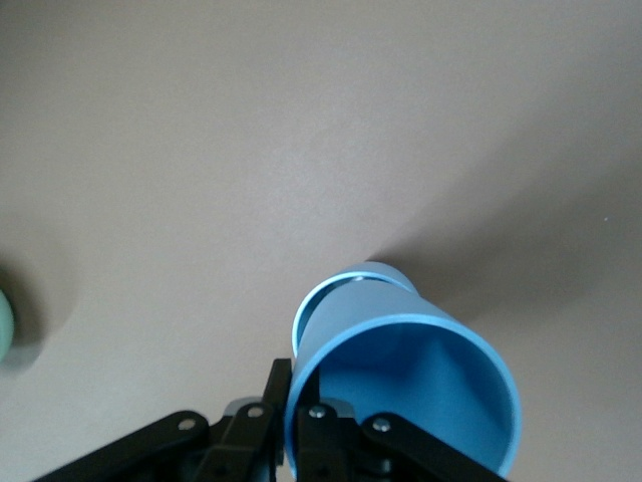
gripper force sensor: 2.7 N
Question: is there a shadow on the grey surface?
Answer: Yes, there are dark soft shadows on it.

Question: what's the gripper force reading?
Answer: The gripper force reads 2.7 N.

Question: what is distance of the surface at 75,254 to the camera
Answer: 15.3in.

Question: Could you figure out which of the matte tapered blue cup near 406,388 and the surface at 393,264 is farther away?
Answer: The surface at 393,264.

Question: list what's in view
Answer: Two blue cups, one partly inside the other, black gripper fingers, and part of a pale green rounded object at the left edge, all against a plain grey surface.

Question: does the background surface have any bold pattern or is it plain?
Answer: It's plain light grey with no bold pattern.

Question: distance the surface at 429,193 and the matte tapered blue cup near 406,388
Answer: 5.9in.

